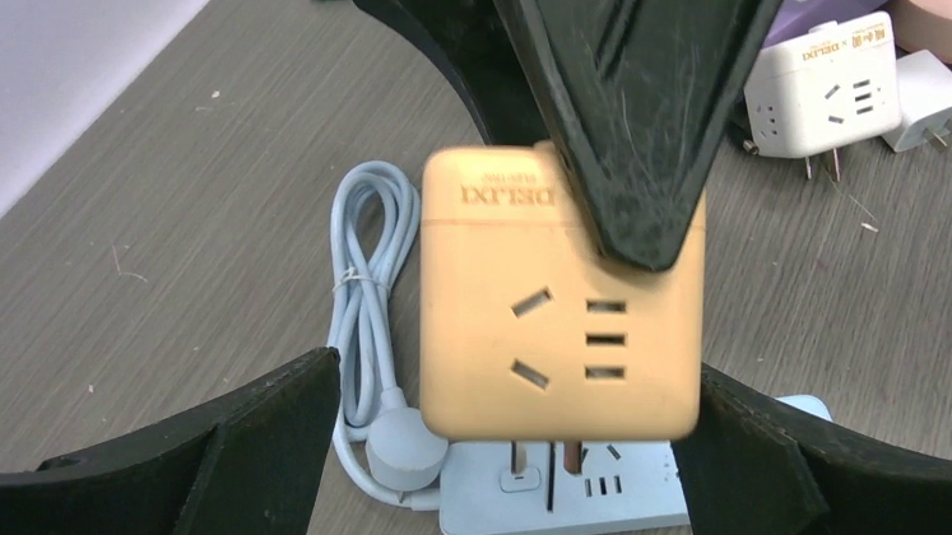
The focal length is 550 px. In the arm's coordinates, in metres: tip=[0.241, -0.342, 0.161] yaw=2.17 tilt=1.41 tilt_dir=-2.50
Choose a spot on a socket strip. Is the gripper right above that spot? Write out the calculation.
Socket strip: pixel (504, 507)
Going straight down, the gripper lands at: (500, 363)
Error right in the image ~ -0.025 m
Error up in the image ~ -0.018 m
Image right, in the arm's axes = (cos(yaw), sin(yaw)) = (cos(2.17), sin(2.17)) = (-0.564, 0.826)
Image up, in the arm's axes = (-sin(yaw), cos(yaw)) = (-0.826, -0.564)
Move = error right * image right + error up * image up = -0.025 * (-0.564, 0.826) + (-0.018) * (-0.826, -0.564) = (0.029, -0.010) m
New position = tip + move = (0.241, -0.342) + (0.029, -0.010) = (0.270, -0.352) m
Length of the move = sqrt(0.029**2 + (-0.010)**2) = 0.031 m
Lined up (within 0.02 m)? 0.031 >= 0.02, so no
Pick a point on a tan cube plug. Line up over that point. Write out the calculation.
Tan cube plug: pixel (560, 333)
Going straight down, the gripper lands at: (500, 363)
Error right in the image ~ 0.022 m
Error up in the image ~ -0.014 m (measured in the arm's xy plane; from this camera angle, the point appears above the landing spot)
Image right, in the arm's axes = (cos(yaw), sin(yaw)) = (cos(2.17), sin(2.17)) = (-0.564, 0.826)
Image up, in the arm's axes = (-sin(yaw), cos(yaw)) = (-0.826, -0.564)
Move = error right * image right + error up * image up = 0.022 * (-0.564, 0.826) + (-0.014) * (-0.826, -0.564) = (-0.001, 0.026) m
New position = tip + move = (0.241, -0.342) + (-0.001, 0.026) = (0.240, -0.316) m
Length of the move = sqrt((-0.001)**2 + 0.026**2) = 0.026 m
Lined up before the move (within 0.02 m)? 0.026 >= 0.02, so no
